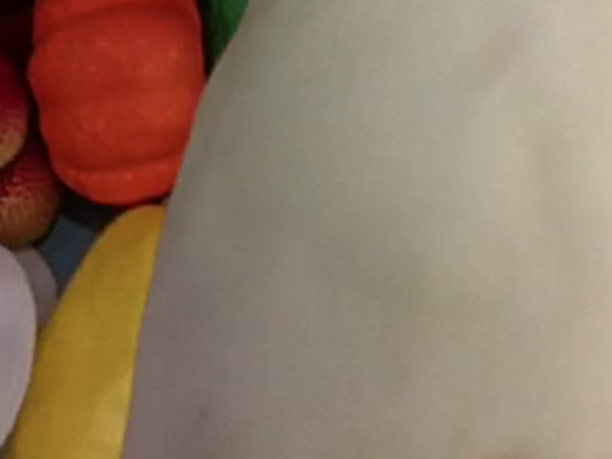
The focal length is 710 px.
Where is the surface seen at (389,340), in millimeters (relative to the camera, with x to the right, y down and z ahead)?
(7, 10, 63)

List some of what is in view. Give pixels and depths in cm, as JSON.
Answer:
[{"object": "cream-white veg", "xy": [431, 251], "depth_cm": 6.2}]

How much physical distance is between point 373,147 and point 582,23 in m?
0.024

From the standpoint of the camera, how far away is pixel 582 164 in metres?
0.062

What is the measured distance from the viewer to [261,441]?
6.5 centimetres

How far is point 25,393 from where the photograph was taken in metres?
0.190

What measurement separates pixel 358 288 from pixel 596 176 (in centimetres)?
2.5

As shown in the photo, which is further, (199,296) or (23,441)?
(23,441)

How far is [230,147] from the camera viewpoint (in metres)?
0.069

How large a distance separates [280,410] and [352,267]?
0.015 metres

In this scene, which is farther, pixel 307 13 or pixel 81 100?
pixel 81 100

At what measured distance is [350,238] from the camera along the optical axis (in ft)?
0.208

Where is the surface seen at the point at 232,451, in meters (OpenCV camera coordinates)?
(-0.007, 0.021, 0.066)

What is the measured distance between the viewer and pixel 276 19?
0.223ft

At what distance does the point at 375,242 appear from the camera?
0.063 metres

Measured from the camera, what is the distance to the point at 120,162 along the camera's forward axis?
0.658 feet

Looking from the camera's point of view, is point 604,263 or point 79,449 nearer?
point 604,263

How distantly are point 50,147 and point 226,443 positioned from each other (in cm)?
15.6
